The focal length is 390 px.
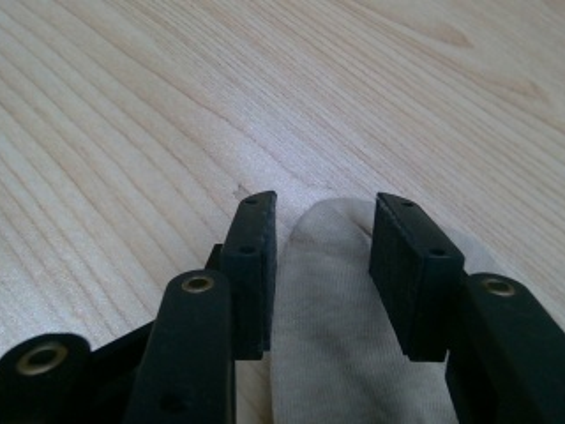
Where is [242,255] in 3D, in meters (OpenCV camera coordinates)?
(-0.007, 0.008, 0.071)

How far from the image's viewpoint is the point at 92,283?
0.113 metres

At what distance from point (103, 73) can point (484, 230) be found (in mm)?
144

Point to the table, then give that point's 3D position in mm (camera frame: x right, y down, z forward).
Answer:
[99,133], at (-62, -27, 131)

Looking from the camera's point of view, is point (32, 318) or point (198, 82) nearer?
point (32, 318)

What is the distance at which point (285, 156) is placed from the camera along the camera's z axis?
0.430 ft

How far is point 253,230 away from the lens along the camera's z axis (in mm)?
79

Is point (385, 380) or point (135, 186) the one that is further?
point (135, 186)

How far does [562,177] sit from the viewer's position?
133 millimetres

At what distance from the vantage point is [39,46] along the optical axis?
0.473 feet

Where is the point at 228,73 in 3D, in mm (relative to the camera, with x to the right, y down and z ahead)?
(-20, -52, 143)

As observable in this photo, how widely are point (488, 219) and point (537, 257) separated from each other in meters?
0.019

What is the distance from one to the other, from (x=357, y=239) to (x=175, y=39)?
10.6 centimetres

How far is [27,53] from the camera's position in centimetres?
14.3

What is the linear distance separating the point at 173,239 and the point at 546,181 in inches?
5.07

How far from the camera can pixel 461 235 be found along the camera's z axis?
0.399 ft

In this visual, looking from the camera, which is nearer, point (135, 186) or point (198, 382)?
point (198, 382)

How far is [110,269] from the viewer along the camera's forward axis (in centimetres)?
11.4
